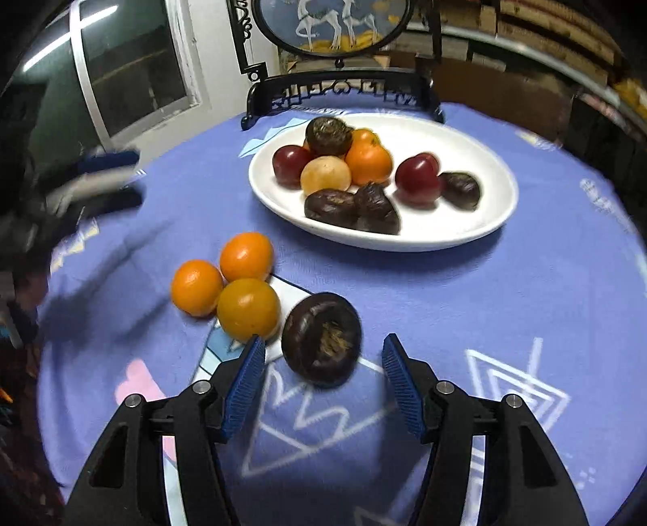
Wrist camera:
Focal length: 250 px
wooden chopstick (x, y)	No wooden chopstick visible.
the surface at <159, 130> distance from lens	90 centimeters.
white plate in view	Yes.
range to the surface at <467, 86>	71 centimeters.
